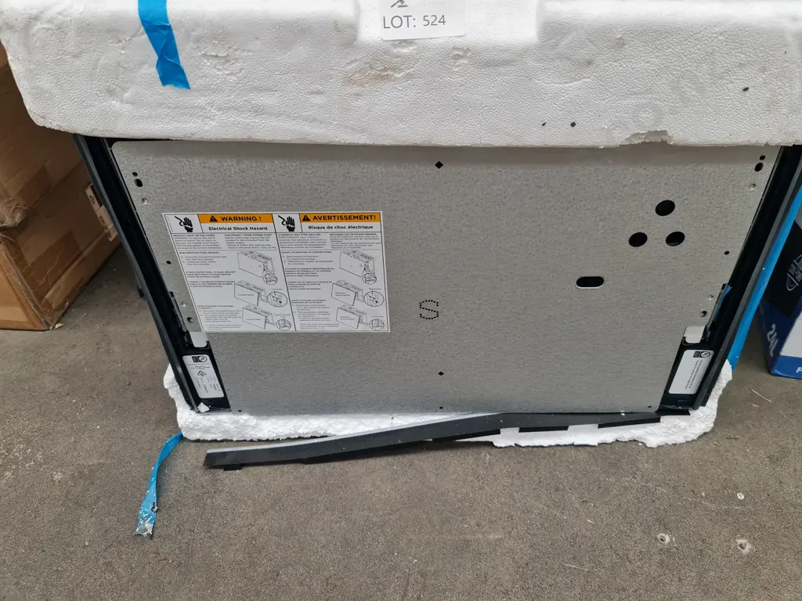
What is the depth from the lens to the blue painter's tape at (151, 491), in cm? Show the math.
Opposite edges: (173, 435), (142, 536)
Real size across the line of sight ≈ 12.0 cm
Size in pixels = √((173 − 142)² + (536 − 435)²) = 106 px
Focal length ≈ 580 px
Distance = focal length × real size ÷ size in pixels = 580 × 12.0 ÷ 106 = 65.7 cm
